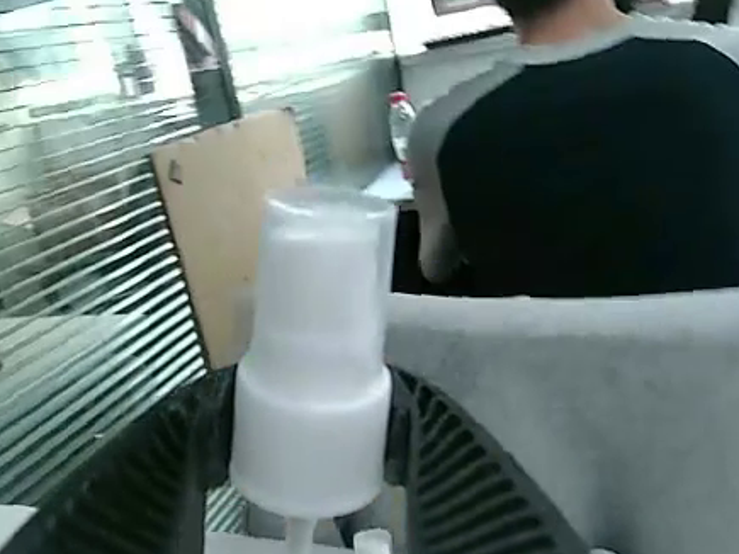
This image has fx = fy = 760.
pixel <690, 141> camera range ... 72.9 cm.
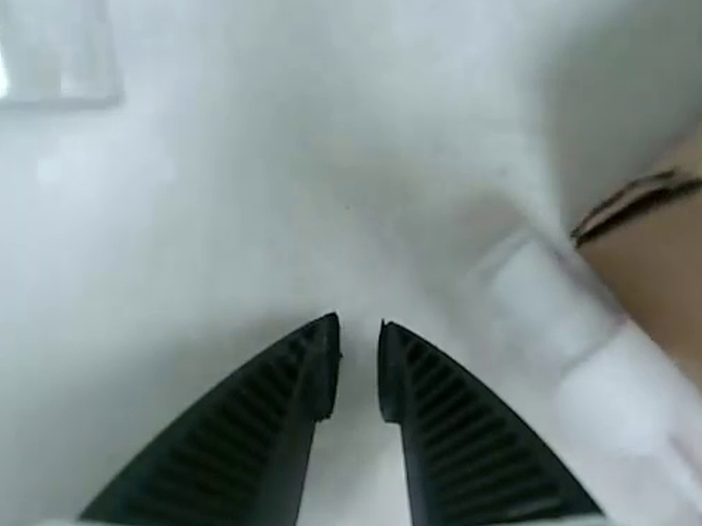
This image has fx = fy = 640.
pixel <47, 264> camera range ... 15.6 cm.
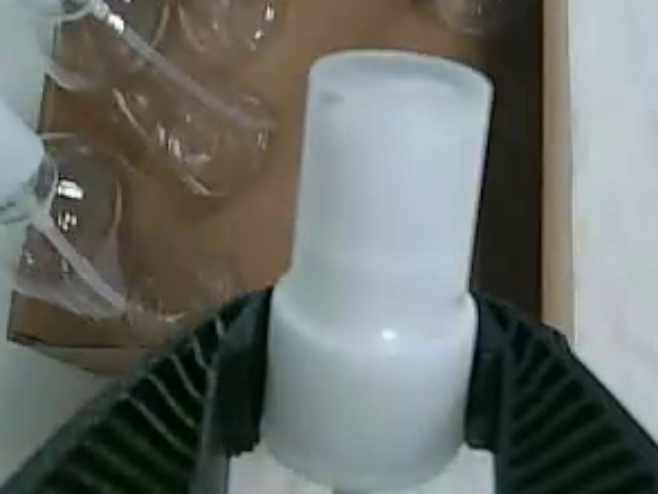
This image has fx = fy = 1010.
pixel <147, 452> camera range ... 10.6 cm.
